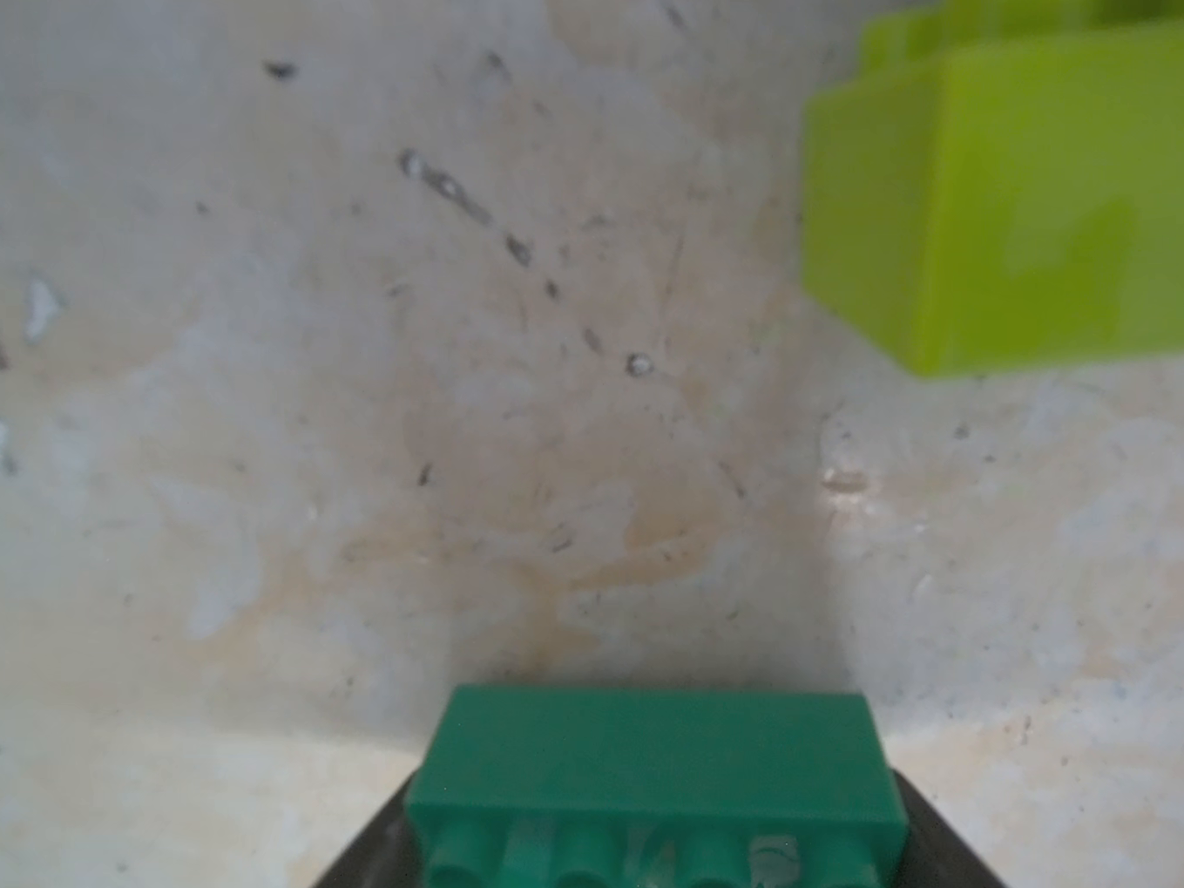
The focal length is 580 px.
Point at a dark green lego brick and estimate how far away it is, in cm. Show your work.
Position in the image: (655, 752)
Edge pixels: (408, 816), (907, 816)
Apparent size = 907 - 408 = 499 px
True size ≈ 6.2 cm
Distance = focal length × true size / apparent size = 580 × 6.2 / 499 = 7.2 cm
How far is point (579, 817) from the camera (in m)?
0.07
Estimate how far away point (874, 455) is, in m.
0.08
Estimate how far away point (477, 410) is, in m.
0.07
